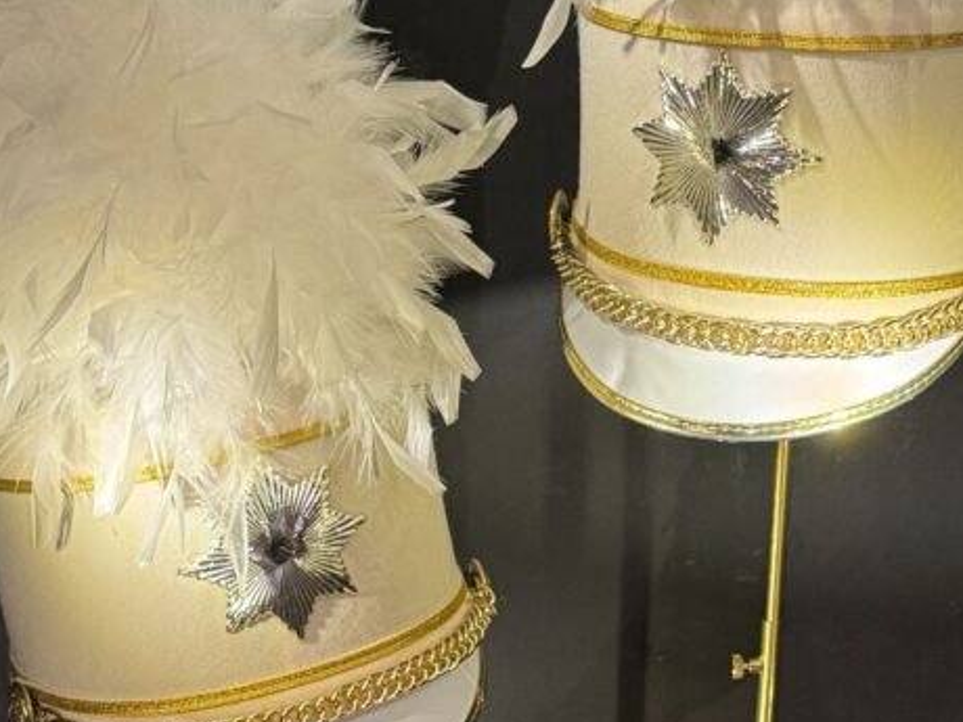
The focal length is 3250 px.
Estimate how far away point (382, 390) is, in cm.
128.8
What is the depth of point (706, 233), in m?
1.356
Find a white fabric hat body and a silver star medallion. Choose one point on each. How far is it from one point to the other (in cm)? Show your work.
White fabric hat body: pixel (178, 628), depth ~ 130.7 cm
Silver star medallion: pixel (721, 149), depth ~ 133.1 cm
Gap in the image plane ~ 29.4 cm
Depth gap = 133.1 - 130.7 = 2.4 cm
Distance = sqrt(gap in the image plane**2 + depth gap**2) = sqrt(29.4**2 + 2.4**2) = 29.5 cm
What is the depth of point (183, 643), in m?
1.311
